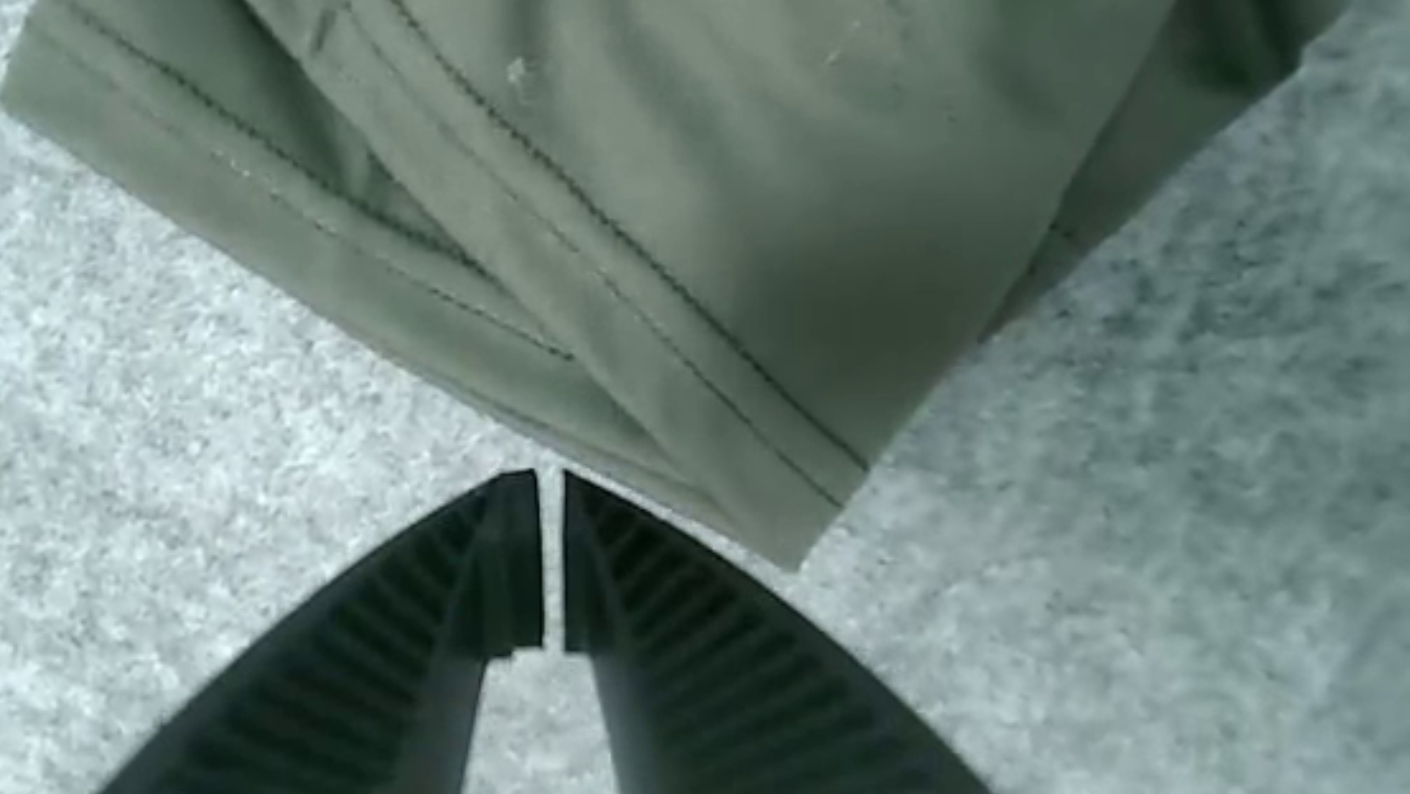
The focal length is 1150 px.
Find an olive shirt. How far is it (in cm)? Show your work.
Location: (688, 29)
Opposite edges: (39, 131), (1217, 131)
Size in the image = 1217 - 39 = 1178 px
Physical size ≈ 16.4 cm
Distance from the camera = focal length * physical size / size in the image = 1150 * 16.4 / 1178 = 16.0 cm
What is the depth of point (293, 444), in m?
0.185
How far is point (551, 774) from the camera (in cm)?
18.7
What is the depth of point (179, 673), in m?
0.194
